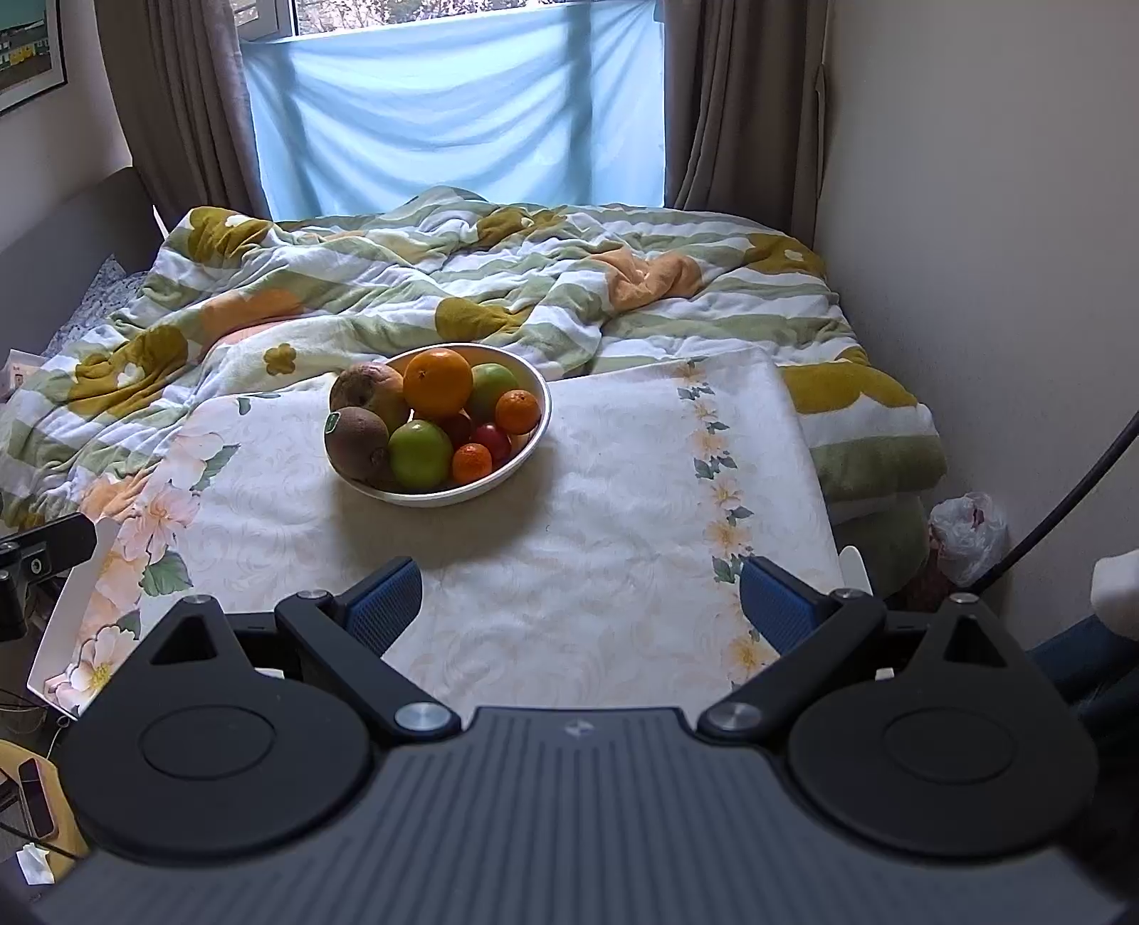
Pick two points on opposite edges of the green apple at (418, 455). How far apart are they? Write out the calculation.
Actual span: about 5.0 cm
Edge pixels: (391, 469), (449, 441)
Span in pixels = sqrt((449 - 391)^2 + (469 - 441)^2) = 64 px
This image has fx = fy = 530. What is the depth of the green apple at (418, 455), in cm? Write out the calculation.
Depth = focal length * actual span / span in pixels = 530 * 5.0 / 64 = 41.4 cm
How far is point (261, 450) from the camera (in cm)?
45.5
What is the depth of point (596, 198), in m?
1.540
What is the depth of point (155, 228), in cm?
124.3
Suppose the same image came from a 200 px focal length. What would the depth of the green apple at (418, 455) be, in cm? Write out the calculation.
Depth = focal length * actual span / span in pixels = 200 * 5.0 / 64 = 15.6 cm
